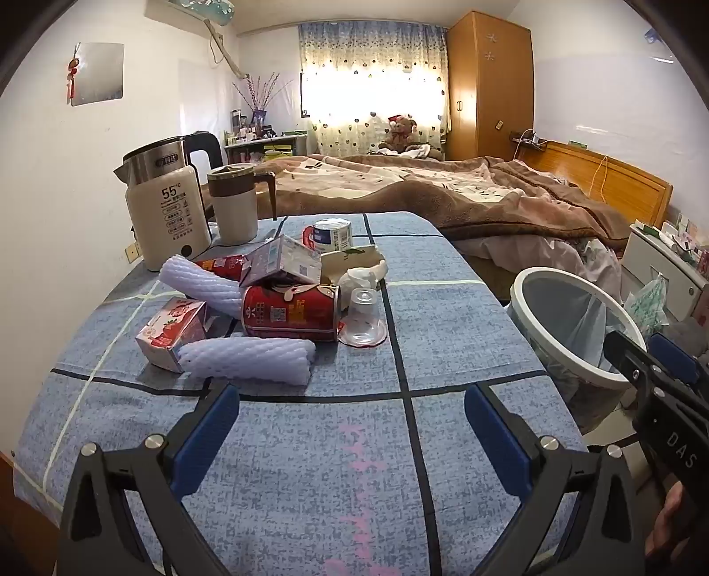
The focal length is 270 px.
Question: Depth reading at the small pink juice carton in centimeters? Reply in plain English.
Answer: The distance between the lens and the small pink juice carton is 21.4 cm.

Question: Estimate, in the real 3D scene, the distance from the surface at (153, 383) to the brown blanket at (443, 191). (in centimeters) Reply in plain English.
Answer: The distance from the surface at (153, 383) to the brown blanket at (443, 191) is 79.4 cm.

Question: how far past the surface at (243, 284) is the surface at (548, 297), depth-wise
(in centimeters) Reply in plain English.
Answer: With the surface at (243, 284) set to zero depth, the surface at (548, 297) sits at 10.3 cm.

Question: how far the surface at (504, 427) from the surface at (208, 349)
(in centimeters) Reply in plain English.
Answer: The straight-line distance between the surface at (504, 427) and the surface at (208, 349) is 20.2 cm.

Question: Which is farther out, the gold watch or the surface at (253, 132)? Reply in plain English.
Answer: I don't see a gold watch.

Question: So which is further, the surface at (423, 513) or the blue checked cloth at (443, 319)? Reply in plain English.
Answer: As for the surface at (423, 513) and the blue checked cloth at (443, 319), the farther away is the blue checked cloth at (443, 319).

